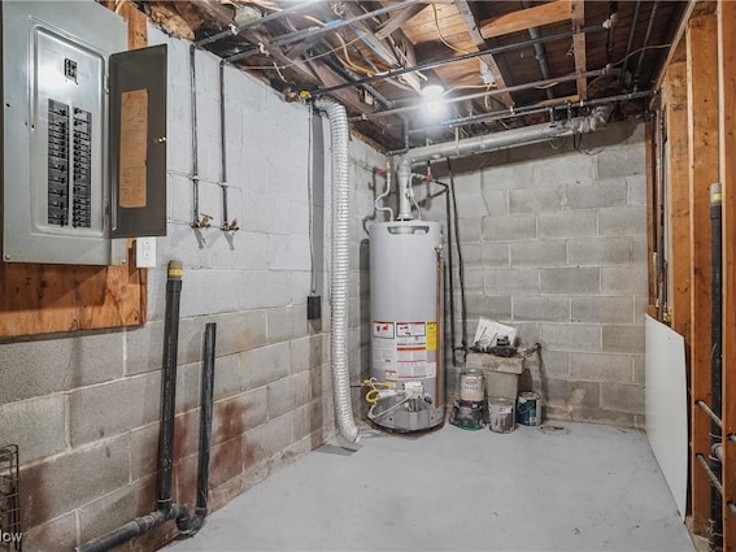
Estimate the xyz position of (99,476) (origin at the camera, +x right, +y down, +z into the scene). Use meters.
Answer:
(-0.98, 0.73, 1.60)

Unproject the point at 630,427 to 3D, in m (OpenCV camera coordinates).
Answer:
(1.87, 1.08, 3.14)

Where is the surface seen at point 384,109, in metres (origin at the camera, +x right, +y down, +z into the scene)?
(0.12, -1.20, 3.16)

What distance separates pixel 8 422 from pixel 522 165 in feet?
11.2

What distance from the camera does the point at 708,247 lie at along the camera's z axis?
6.07 ft

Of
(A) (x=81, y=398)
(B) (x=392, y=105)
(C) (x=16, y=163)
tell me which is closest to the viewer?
(C) (x=16, y=163)

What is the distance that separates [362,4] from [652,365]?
2570 millimetres

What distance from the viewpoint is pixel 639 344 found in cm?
313

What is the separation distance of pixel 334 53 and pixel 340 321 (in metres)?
1.55

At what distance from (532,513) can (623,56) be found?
2572 millimetres

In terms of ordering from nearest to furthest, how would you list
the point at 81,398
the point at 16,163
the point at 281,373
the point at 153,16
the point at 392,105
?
the point at 16,163 → the point at 81,398 → the point at 153,16 → the point at 281,373 → the point at 392,105

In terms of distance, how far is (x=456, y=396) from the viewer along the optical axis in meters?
3.39

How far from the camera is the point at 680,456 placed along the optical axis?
201 cm

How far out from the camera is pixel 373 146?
366cm

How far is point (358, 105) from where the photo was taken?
293 centimetres

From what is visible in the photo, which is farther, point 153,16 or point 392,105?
point 392,105

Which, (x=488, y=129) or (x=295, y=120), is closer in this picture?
(x=295, y=120)

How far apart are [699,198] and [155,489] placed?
258cm

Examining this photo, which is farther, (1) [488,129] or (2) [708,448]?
(1) [488,129]

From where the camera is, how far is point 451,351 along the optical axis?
3709 mm

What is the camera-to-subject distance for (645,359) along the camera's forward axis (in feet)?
9.76

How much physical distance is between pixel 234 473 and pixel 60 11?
2.02 m

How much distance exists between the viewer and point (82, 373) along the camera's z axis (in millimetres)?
1535
